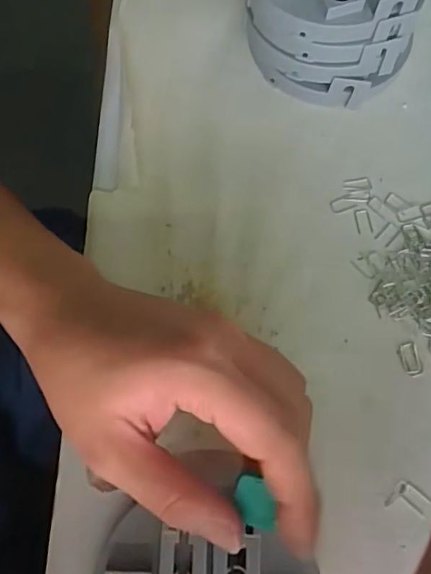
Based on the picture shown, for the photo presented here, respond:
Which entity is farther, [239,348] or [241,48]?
[241,48]

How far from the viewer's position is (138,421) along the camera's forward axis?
0.215 m

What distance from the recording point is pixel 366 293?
30.2cm

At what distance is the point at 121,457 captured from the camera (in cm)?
21.0

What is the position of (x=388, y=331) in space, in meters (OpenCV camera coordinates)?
(0.095, 0.024, 0.297)

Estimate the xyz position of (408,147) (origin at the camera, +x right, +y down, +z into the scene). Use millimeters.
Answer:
(123, -89, 331)

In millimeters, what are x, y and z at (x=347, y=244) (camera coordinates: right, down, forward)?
(77, -25, 307)

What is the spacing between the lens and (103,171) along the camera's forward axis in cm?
30.5

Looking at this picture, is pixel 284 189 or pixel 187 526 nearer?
pixel 187 526

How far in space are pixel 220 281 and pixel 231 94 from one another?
0.129 meters

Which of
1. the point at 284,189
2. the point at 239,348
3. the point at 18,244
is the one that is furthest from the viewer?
the point at 284,189

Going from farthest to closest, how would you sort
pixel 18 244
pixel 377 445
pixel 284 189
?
pixel 284 189 → pixel 377 445 → pixel 18 244

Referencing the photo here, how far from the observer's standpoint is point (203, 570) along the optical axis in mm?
244

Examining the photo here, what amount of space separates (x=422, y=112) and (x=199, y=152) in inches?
5.89

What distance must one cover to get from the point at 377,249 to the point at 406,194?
0.138ft

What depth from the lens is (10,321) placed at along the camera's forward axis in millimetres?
236

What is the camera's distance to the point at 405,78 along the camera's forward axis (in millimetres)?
344

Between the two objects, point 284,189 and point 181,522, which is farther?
point 284,189

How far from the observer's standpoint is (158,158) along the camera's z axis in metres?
0.317

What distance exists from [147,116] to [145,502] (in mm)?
223

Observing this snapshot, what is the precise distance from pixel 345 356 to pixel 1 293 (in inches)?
7.08

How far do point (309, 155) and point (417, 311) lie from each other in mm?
112

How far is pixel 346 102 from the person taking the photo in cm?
33.2
